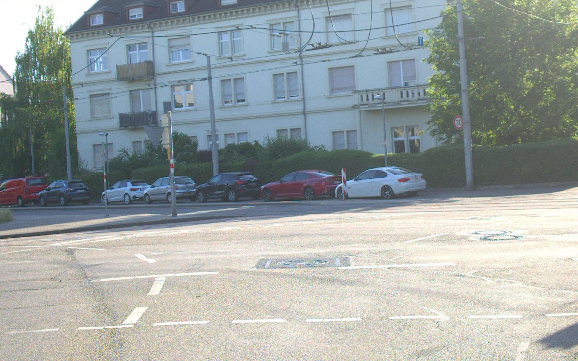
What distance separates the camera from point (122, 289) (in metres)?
12.2

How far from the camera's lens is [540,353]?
7.81 metres

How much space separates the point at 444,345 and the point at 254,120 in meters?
66.5

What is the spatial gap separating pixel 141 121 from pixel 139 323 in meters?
69.5

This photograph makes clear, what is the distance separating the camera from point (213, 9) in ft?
248

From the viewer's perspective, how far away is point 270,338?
28.2 ft

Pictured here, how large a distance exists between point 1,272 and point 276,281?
4772mm

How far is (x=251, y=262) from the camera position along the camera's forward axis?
14562 millimetres

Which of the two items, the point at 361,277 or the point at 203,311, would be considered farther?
the point at 361,277

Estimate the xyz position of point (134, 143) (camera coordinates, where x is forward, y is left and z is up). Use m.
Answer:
(79.74, 11.80, 2.56)

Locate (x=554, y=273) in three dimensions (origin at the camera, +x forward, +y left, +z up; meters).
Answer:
(12.32, -3.20, -1.15)

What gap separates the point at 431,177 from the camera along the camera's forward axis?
4482cm

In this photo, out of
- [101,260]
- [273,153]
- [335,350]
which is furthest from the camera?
[273,153]

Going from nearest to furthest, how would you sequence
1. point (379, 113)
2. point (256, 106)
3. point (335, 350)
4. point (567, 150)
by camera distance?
point (335, 350), point (567, 150), point (379, 113), point (256, 106)

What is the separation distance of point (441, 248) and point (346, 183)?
31394mm

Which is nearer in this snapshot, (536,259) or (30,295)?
(30,295)

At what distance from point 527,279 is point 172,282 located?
423 centimetres

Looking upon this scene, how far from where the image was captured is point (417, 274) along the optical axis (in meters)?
12.6

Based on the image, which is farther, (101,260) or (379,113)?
(379,113)

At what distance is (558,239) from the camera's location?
16286 mm

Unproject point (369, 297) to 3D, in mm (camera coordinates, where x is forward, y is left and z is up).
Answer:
(10845, -866, -1260)

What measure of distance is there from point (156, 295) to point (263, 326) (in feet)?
8.63

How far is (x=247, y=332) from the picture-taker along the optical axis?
8956 mm
